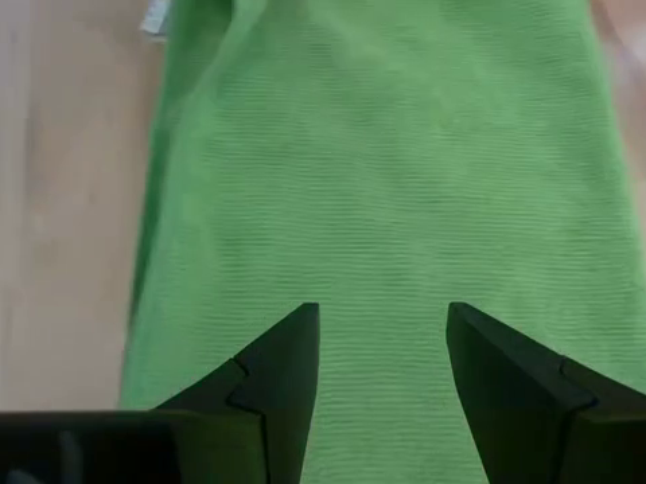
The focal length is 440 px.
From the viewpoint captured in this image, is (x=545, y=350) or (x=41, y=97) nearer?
(x=545, y=350)

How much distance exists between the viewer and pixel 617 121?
19.9 centimetres

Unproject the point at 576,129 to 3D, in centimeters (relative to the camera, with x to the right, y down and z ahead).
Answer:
(11.8, -5.2, 19.6)

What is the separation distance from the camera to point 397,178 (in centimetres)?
18.5

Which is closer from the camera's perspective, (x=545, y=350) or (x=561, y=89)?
(x=545, y=350)

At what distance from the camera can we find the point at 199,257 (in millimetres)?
170

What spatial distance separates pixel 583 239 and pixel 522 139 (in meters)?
0.052

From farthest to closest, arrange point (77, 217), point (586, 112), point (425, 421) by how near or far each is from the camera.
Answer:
1. point (586, 112)
2. point (77, 217)
3. point (425, 421)

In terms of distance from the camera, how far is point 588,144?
19.4cm

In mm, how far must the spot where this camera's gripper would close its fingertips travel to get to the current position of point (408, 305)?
61

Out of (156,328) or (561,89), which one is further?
(561,89)

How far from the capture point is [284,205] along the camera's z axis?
0.179 m

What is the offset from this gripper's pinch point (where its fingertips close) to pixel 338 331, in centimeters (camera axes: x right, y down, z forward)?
(-1.2, 1.4, 5.5)

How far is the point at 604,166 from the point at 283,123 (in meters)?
0.146

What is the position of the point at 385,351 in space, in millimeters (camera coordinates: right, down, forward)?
(23, 41, 161)

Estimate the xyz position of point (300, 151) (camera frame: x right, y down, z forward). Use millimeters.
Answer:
(-9, -38, 187)

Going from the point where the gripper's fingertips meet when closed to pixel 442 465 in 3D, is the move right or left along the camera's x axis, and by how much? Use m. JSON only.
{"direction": "right", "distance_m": 0.024}

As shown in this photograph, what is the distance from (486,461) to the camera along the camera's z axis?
8.4 cm

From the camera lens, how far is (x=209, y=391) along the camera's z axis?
0.064 meters

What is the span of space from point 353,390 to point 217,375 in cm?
9.7

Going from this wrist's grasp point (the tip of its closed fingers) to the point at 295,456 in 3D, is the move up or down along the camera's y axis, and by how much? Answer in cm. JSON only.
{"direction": "down", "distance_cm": 2.0}

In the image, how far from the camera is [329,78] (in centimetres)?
19.9

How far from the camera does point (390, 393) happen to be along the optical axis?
157mm

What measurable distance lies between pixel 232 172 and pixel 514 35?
154mm

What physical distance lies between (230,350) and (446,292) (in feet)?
0.275

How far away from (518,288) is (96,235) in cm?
16.5

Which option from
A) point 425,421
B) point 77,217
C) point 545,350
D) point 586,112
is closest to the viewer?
point 545,350
